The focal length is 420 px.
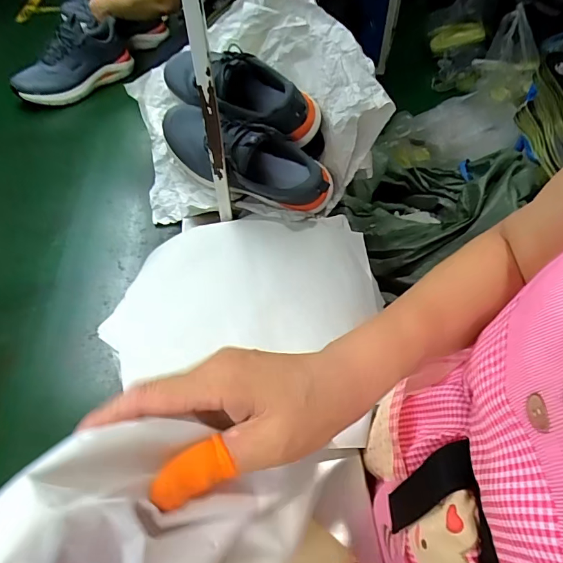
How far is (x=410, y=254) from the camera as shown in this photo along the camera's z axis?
96.8cm

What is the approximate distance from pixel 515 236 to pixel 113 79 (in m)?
1.162

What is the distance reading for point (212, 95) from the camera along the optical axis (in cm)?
56.2

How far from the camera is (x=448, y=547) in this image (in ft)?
0.980

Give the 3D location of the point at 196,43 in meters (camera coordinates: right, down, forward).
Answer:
(-0.104, -0.292, 0.513)

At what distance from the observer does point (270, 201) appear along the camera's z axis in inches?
29.24

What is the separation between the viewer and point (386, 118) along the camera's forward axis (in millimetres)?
691

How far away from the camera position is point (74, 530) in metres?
0.156

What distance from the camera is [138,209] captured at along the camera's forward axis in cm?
83.7

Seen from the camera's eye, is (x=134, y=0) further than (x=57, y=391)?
Yes

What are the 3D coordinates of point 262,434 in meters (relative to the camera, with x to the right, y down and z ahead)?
(-0.009, 0.076, 0.206)

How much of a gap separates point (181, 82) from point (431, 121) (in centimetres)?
100.3

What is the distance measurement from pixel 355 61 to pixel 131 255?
0.516m

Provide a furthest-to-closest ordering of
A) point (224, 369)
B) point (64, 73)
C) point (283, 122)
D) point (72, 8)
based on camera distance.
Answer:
1. point (72, 8)
2. point (64, 73)
3. point (283, 122)
4. point (224, 369)

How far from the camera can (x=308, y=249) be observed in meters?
0.707

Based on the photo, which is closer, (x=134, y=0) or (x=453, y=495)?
(x=453, y=495)

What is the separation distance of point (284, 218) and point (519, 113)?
901mm

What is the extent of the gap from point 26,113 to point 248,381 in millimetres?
1148

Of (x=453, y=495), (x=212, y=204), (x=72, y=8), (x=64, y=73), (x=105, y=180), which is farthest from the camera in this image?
(x=72, y=8)

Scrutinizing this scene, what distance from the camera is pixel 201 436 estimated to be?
0.211m

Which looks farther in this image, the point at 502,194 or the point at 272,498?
the point at 502,194

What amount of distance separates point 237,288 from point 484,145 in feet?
3.977

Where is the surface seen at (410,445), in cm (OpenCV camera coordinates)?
(11.4, 14.5, 36.9)
